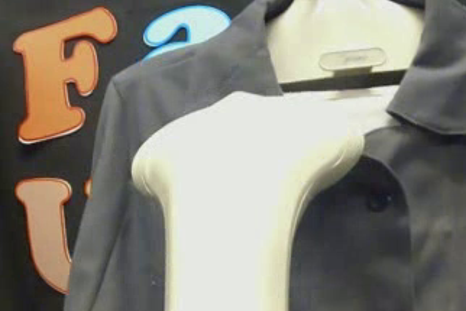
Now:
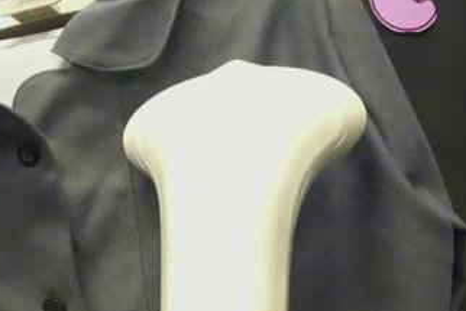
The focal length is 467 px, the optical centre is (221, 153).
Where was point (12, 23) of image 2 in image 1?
[326, 76]
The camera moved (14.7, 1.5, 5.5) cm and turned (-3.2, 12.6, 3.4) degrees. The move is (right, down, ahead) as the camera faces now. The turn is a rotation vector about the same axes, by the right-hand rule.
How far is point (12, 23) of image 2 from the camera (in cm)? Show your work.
In image 1: (326, 76)
Lens distortion: too large to triangulate
Depth by eye ~ 29.4 cm
